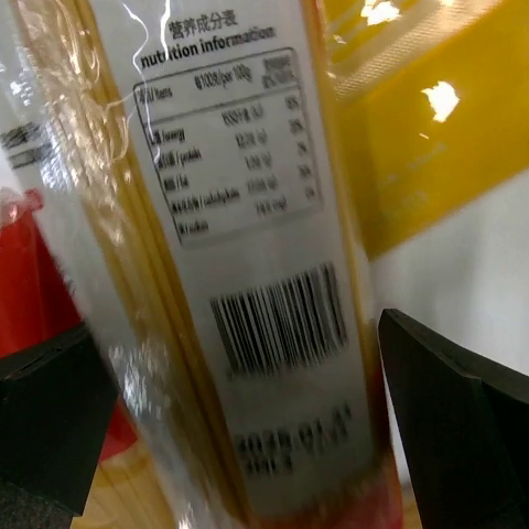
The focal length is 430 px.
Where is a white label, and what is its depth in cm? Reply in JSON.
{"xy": [213, 76], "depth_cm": 7.7}
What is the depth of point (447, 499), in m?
0.09
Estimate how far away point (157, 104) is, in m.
0.08
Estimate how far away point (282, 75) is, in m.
0.08
